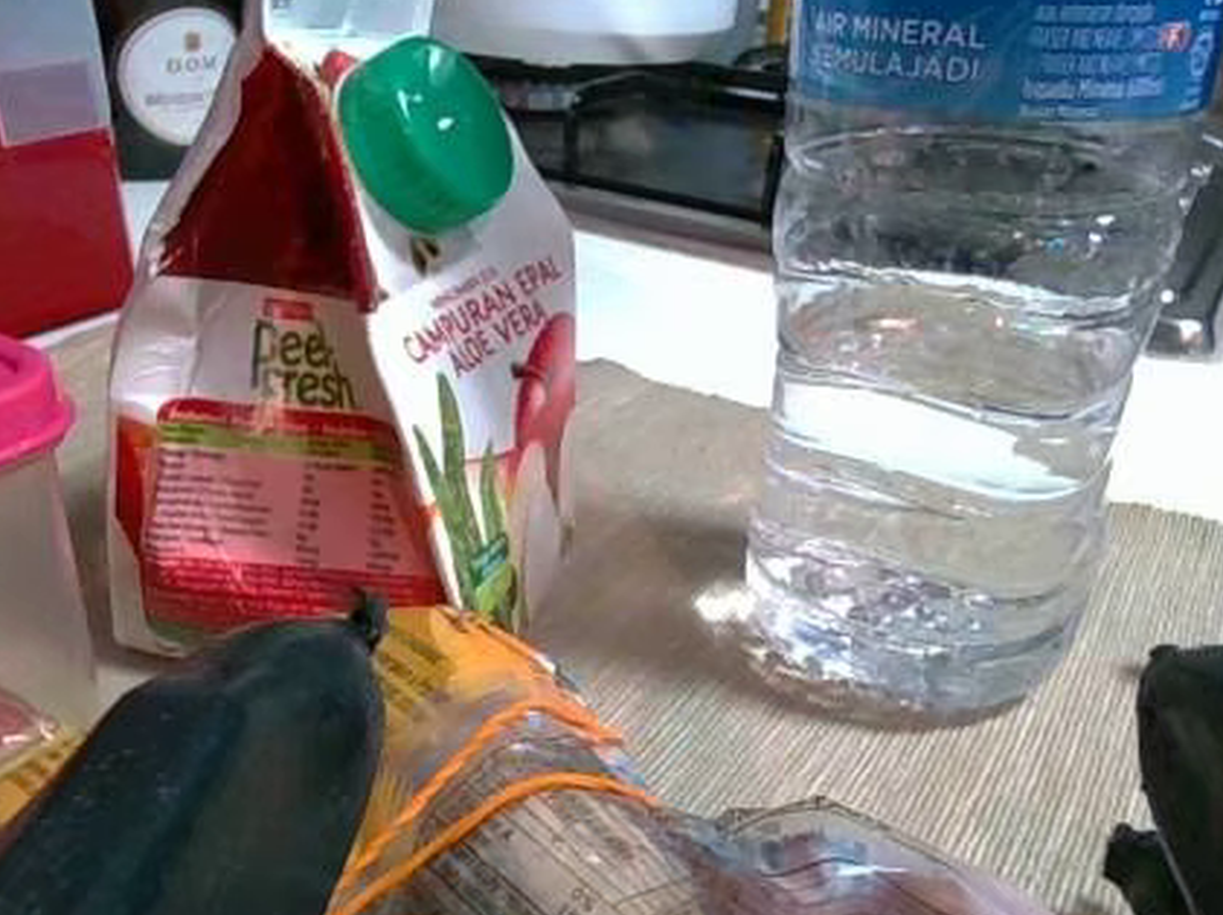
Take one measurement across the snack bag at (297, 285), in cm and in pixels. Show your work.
True size: about 7.2 cm
Endpoints: (136, 282), (572, 291)
Apparent size = sqrt((572 - 136)^2 + (291 - 282)^2) = 436 px
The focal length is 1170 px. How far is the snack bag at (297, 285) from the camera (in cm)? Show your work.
Distance = focal length * true size / apparent size = 1170 * 7.2 / 436 = 19.3 cm
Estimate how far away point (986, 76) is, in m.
0.150
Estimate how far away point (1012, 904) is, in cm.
11.9
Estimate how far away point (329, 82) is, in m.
0.164
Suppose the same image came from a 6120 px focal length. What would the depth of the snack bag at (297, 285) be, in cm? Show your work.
Distance = focal length * true size / apparent size = 6120 * 7.2 / 436 = 101.1 cm
